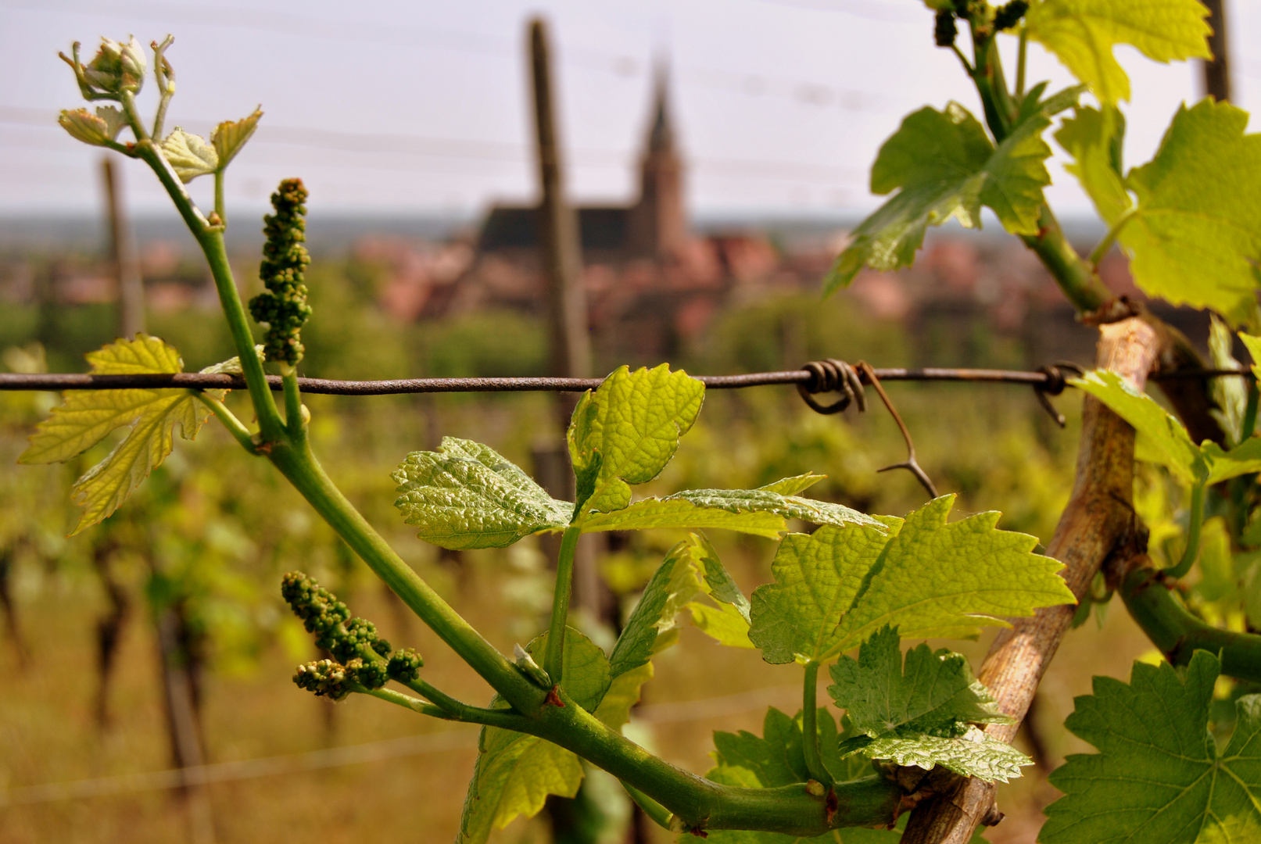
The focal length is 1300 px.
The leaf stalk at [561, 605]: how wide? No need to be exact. 3 mm.
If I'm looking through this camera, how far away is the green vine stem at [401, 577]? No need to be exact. 259 mm.
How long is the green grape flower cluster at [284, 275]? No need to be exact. 36 mm.
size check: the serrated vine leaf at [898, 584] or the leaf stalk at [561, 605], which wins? The serrated vine leaf.
